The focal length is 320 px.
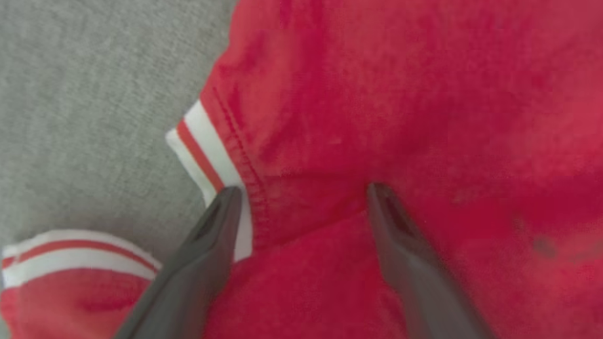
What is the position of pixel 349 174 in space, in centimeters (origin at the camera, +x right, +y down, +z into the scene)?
(1.5, 0.1, 9.8)

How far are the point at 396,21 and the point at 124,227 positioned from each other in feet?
0.343

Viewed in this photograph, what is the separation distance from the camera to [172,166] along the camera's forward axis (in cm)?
10.0

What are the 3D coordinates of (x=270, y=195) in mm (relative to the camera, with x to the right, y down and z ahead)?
(-9, 8, 100)

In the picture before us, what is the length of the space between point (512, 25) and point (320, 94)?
5.3cm

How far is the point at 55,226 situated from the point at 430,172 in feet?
0.416

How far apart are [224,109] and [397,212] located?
56mm

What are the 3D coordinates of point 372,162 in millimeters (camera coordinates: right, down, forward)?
(21, -2, 96)

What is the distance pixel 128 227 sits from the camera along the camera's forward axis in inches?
4.30

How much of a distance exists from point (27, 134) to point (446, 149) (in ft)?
0.425

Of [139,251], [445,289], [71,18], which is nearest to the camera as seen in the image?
[445,289]

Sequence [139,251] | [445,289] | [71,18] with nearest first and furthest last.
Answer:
1. [445,289]
2. [71,18]
3. [139,251]

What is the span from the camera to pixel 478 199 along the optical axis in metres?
0.094

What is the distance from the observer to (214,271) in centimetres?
8.3

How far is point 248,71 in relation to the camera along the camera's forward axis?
8.7 centimetres

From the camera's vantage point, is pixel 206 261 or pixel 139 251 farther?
pixel 139 251

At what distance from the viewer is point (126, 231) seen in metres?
0.110

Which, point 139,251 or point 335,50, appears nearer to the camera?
point 335,50

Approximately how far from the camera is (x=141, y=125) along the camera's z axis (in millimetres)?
97

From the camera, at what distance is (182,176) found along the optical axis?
101mm

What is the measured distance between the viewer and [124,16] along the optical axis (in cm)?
8.7

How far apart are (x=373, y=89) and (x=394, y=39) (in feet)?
0.045
